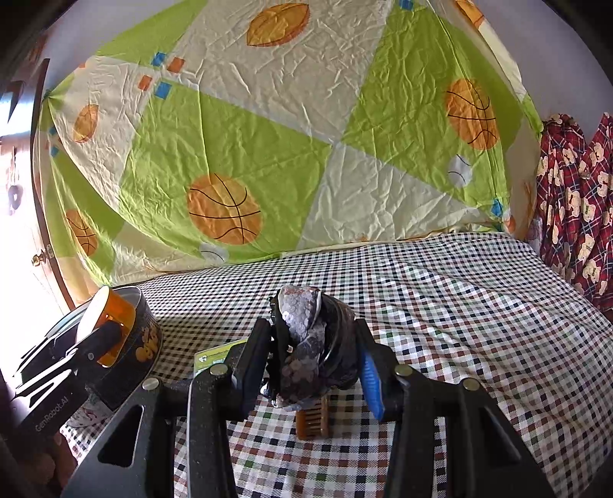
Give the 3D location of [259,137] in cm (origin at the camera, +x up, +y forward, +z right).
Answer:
(23.0, 37.8, -9.0)

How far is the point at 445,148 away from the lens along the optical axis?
363 millimetres

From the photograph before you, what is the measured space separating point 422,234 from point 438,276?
0.16 m

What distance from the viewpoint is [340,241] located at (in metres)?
0.47

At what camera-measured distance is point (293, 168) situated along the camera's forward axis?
0.40 meters

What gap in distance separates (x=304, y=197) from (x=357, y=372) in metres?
0.37

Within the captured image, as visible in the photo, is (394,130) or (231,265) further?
(231,265)

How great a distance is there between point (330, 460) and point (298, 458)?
0.075 feet

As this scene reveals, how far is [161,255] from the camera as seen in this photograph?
1.664ft

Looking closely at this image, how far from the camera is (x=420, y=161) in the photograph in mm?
380

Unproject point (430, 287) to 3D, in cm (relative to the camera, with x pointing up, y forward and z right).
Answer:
(-3.3, 29.4, 16.8)

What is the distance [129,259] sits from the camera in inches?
19.90

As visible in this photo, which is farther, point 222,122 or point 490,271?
point 222,122

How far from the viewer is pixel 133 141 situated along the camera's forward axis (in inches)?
14.41

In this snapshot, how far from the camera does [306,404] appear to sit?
0.10 meters

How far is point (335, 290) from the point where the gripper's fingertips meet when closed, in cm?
21.6

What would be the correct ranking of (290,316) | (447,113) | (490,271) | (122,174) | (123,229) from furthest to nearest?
1. (123,229)
2. (122,174)
3. (447,113)
4. (490,271)
5. (290,316)

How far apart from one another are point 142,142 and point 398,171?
54.2cm

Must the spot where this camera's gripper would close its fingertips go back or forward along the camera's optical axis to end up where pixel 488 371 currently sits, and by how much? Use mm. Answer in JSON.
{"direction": "forward", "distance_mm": 18}

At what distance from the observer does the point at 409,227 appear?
433 mm

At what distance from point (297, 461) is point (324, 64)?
21.37 inches

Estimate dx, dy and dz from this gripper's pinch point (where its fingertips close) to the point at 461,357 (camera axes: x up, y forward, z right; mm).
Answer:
(-51, 44, 140)

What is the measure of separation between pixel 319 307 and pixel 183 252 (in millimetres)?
497

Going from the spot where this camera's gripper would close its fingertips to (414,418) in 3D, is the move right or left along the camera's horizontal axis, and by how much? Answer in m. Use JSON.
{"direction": "right", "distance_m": 0.029}

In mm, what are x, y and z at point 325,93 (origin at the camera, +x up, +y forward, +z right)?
(306, 341, 30)

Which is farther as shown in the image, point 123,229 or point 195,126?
point 123,229

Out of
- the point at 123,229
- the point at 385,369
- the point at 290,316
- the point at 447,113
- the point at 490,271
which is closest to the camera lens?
the point at 385,369
